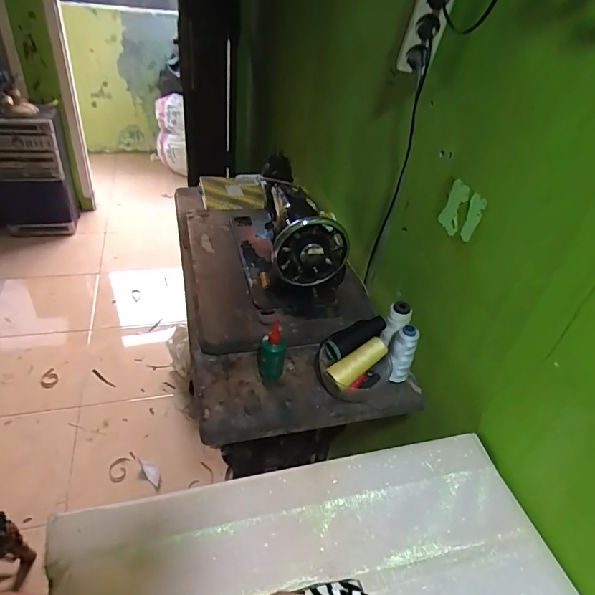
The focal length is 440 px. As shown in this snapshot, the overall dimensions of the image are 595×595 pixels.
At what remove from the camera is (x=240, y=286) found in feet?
3.048

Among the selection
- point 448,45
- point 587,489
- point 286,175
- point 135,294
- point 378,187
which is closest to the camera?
point 587,489

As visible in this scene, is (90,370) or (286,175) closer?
(286,175)

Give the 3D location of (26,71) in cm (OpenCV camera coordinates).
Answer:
(-117.5, -97.9, 189.1)

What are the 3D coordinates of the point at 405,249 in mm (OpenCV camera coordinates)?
(221, -99, 895)

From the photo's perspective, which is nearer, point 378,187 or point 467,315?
point 467,315

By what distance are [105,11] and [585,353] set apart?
260.4 centimetres

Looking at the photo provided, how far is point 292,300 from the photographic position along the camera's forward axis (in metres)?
0.904

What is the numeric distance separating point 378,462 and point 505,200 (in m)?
0.417

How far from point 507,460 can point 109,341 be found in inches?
63.01

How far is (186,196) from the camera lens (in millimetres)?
1216

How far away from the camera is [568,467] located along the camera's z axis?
54.2cm

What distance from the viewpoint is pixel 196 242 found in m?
1.032

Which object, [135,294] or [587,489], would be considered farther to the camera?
[135,294]

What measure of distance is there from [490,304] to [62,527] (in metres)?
0.659

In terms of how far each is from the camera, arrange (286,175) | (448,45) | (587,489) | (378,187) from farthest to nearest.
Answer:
1. (378,187)
2. (286,175)
3. (448,45)
4. (587,489)

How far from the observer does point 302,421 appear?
2.339ft

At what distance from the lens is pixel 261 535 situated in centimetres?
55.5

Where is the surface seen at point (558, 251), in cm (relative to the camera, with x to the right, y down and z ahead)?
(31.7, -5.5, 53.1)

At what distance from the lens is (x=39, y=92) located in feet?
6.308

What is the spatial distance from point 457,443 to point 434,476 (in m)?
0.081

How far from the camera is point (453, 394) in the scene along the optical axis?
76.0 centimetres

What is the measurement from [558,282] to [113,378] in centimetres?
153.9
